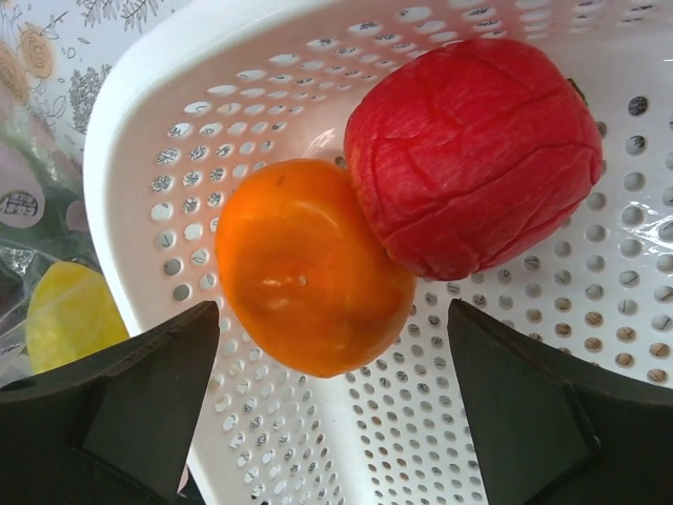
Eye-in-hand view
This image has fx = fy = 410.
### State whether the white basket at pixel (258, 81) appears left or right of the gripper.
Left.

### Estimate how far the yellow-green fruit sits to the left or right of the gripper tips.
Left by 0.14 meters.

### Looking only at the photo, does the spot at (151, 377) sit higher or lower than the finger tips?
Lower.

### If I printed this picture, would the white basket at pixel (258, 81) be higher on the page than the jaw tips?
Yes.

